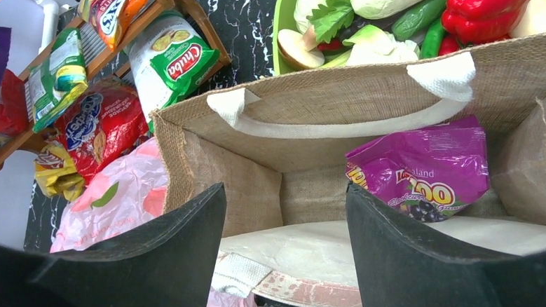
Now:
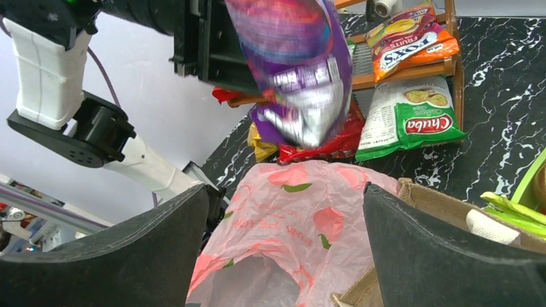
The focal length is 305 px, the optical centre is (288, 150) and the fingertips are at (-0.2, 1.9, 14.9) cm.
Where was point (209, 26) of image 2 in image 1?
out of view
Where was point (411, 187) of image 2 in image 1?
[160, 114]
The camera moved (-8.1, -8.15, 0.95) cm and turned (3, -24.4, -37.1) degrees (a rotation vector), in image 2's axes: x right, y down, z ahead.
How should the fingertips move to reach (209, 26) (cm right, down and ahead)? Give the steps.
Same point in image 1: out of view, so can't triangulate
Depth: about 22.1 cm
Right of the camera = (x - centre x) * depth / focal length = (209 - 288) * 22.1 / 305 = -5.7 cm
Down from the camera = (y - centre y) * depth / focal length = (26 - 150) * 22.1 / 305 = -9.0 cm
Offset = (right, down, depth) - fingertips = (-5.7, -9.0, 22.1) - (-0.2, 1.9, 14.9) = (-5.5, -10.9, 7.2) cm
Would the fingertips close on that exact spot? no
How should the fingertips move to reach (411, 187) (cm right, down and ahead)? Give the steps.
Same point in image 1: (160, 114)
Lens distortion: small
With the camera's turn undone = (160, 114) rotated by (-3, 24.4, 37.1) degrees = (327, 105)
Shift in x = 327 - 411 = -84 px
Pixels from centre = 327 - 288 = 39 px
Depth = (focal length * move right - pixels from centre * move ahead) / shift = (305 * (-8.1) - 39 * 0.95) / (-84) = (-2470.5 - 37.05) / (-84) = -2507.55 / (-84) = 29.9 cm
Right of the camera = (x - centre x) * depth / focal length = (411 - 288) * 29.9 / 305 = 12.1 cm
Down from the camera = (y - centre y) * depth / focal length = (187 - 150) * 29.9 / 305 = 3.6 cm
Offset = (right, down, depth) - fingertips = (12.1, 3.6, 29.9) - (-0.2, 1.9, 14.9) = (12.3, 1.7, 15.0) cm
Would the fingertips close on that exact spot? no
